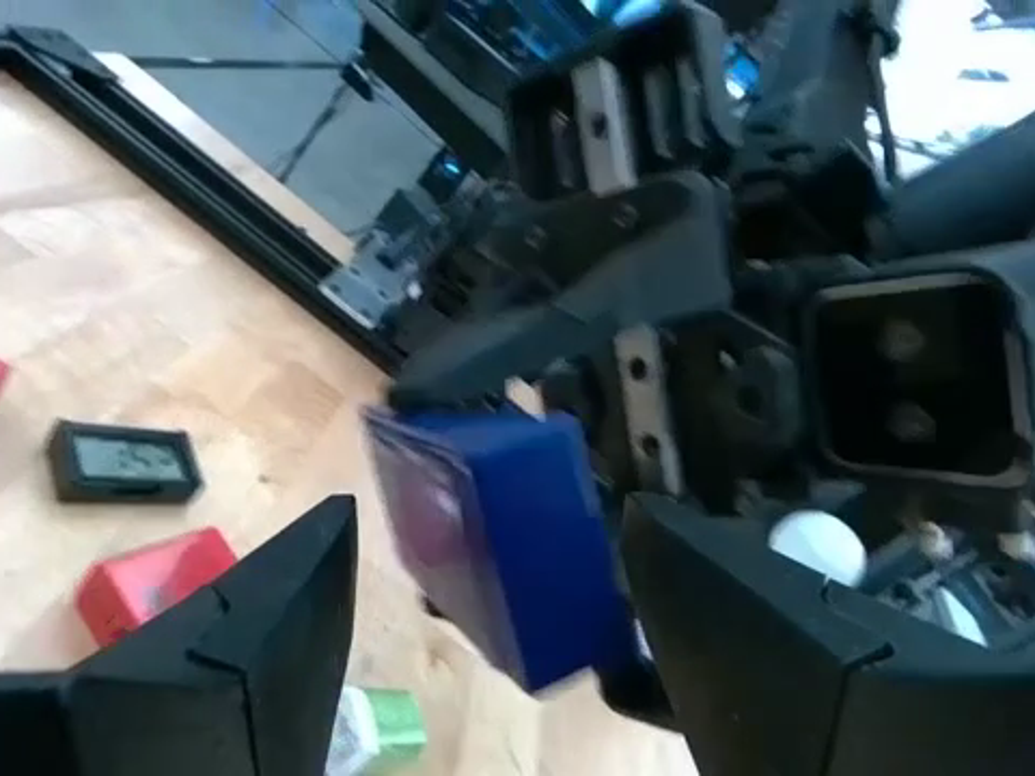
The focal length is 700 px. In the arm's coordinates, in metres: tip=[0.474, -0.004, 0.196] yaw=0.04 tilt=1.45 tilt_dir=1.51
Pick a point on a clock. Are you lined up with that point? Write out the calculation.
Clock: at (497, 537)
Spot straight below the gripper: (454, 550)
Offset right in the picture ≈ -0.005 m, ignoring height (the point only appears right of the landing spot because of the viewpoint)
Offset up in the picture ≈ -0.014 m
Picture right, in the arm's axes = (cos(yaw), sin(yaw)) = (cos(0.04), sin(0.04)) = (0.999, 0.040)
Picture up, in the arm's axes = (-sin(yaw), cos(yaw)) = (-0.040, 0.999)
Move = offset right * picture right + offset up * picture up = -0.005 * (0.999, 0.040) + (-0.014) * (-0.040, 0.999) = (-0.004, -0.014) m
Target = tip + move = (0.474, -0.004) + (-0.004, -0.014) = (0.470, -0.018) m
Length of the move = sqrt((-0.004)^2 + (-0.014)^2) = 0.015 m
Lined up (within 0.02 m)? 0.015 < 0.02, so yes
